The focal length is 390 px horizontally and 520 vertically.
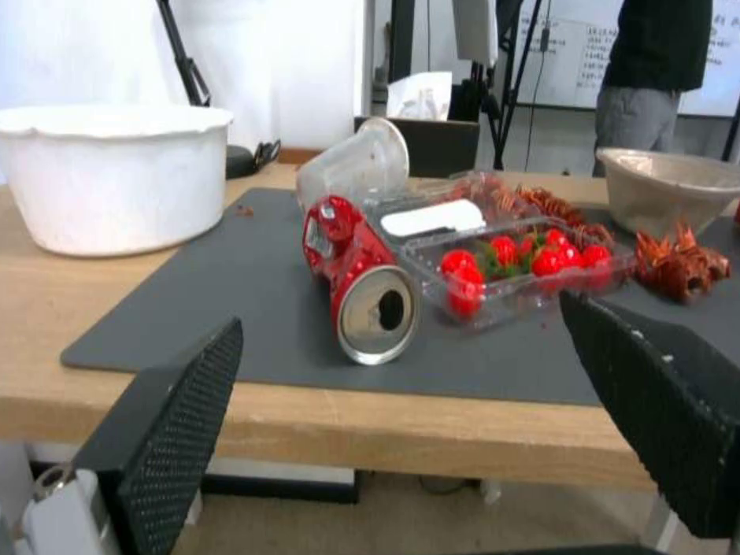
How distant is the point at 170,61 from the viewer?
0.782 m

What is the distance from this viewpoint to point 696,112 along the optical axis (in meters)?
2.764

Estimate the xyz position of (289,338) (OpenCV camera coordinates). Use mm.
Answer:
(-56, 32, 267)

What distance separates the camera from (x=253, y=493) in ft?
3.753

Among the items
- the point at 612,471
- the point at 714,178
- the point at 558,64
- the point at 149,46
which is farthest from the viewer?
the point at 558,64

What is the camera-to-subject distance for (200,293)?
0.315 meters

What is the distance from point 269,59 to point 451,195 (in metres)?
0.502

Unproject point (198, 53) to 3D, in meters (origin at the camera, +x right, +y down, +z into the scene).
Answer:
(-0.349, -0.342, 0.781)

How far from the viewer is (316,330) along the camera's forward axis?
10.97 inches

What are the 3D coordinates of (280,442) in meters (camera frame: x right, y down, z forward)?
(-0.048, 0.067, 0.208)

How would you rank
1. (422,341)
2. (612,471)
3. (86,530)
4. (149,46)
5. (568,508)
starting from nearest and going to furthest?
(86,530), (612,471), (422,341), (149,46), (568,508)

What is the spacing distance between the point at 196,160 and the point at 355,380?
255 millimetres

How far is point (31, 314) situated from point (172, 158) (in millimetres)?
145

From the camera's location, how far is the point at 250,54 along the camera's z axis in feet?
2.546

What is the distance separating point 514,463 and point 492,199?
1.027 ft

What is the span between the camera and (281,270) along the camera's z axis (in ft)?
1.182

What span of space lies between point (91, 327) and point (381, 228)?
252 millimetres

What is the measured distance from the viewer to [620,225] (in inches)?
20.75

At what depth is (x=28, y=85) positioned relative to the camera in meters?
0.805

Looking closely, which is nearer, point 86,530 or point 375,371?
point 86,530

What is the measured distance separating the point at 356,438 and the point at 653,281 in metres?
0.323

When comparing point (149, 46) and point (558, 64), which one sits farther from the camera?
point (558, 64)

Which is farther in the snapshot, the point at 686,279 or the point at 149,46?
the point at 149,46
